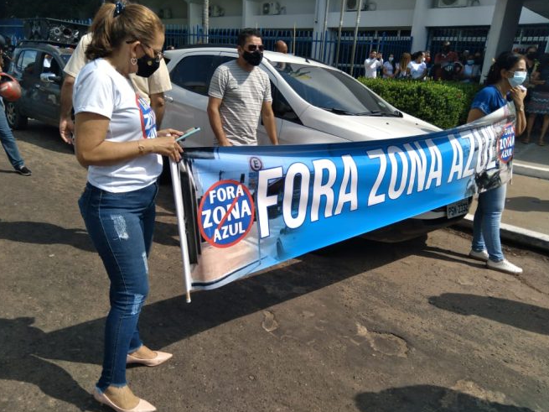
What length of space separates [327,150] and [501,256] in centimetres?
243

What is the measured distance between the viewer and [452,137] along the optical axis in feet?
13.6

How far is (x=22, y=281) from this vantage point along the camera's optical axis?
362cm

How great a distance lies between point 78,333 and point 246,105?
226cm

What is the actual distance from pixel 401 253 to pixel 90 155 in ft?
11.5

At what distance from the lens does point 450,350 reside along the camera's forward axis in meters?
3.15

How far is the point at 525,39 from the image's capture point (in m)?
14.6

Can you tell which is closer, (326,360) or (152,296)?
(326,360)

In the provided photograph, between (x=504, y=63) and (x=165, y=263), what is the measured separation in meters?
3.47

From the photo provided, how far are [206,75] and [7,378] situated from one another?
413 centimetres

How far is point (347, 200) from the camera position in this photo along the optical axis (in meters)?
3.30

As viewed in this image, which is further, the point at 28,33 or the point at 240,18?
the point at 240,18

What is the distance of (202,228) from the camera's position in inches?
96.3

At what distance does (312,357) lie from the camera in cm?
297

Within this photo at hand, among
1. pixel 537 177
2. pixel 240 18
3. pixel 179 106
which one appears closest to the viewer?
pixel 179 106

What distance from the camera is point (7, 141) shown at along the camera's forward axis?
605 cm

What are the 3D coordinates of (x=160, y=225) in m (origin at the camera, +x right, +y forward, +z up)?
(-1.23, 5.04, -0.21)

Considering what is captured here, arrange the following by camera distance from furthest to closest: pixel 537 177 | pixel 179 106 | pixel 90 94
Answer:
pixel 537 177, pixel 179 106, pixel 90 94

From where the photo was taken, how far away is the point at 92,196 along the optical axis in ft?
7.02

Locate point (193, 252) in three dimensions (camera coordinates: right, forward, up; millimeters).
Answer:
(-426, 2449, -246)

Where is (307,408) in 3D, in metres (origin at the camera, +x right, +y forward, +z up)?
(0.18, 2.53, -1.09)

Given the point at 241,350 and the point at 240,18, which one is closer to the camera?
the point at 241,350

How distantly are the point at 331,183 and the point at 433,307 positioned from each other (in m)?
1.41
